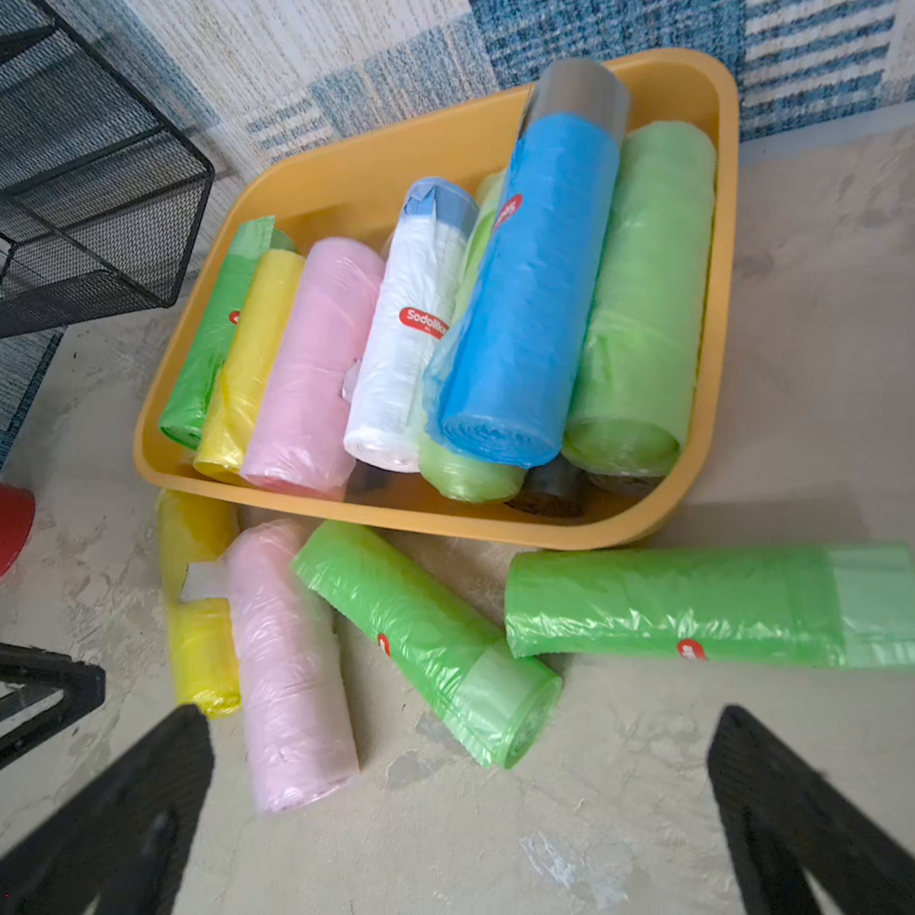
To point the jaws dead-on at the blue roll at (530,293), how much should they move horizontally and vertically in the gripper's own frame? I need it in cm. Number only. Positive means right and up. 2.4, 5.4
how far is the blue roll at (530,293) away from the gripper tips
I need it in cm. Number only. 13.7
